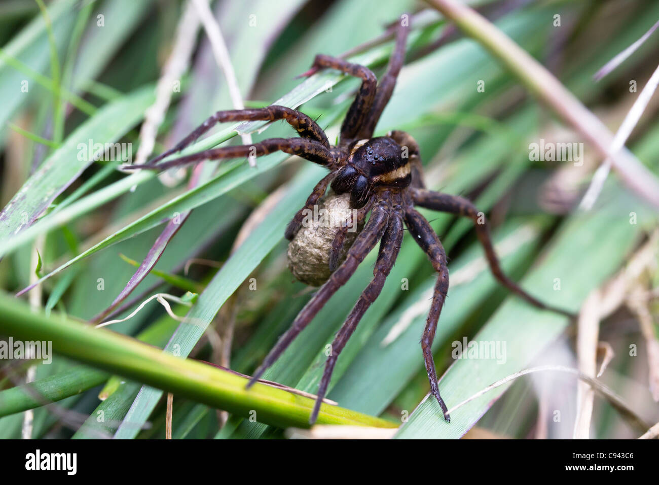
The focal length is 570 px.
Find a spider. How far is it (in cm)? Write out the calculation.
Location: (370, 194)
Edge pixels: (301, 75), (449, 418)
Size in pixels = sqrt((449 - 301)**2 + (418 - 75)**2) = 374 px
True size ~ 4.5 cm
Depth = focal length * true size / size in pixels = 570 * 4.5 / 374 = 6.9 cm
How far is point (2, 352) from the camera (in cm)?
6.0
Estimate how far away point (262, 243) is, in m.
0.07
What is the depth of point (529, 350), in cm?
7.0
